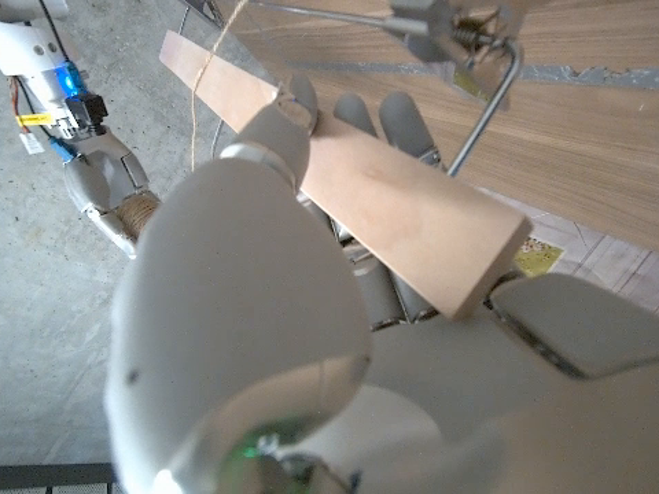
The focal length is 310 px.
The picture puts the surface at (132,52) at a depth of 80.9 centimeters.
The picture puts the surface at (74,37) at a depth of 75.0 centimeters.
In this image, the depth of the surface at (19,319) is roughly 90.7 centimeters.
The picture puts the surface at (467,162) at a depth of 54.1 centimeters.
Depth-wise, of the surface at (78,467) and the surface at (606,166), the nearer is the surface at (606,166).
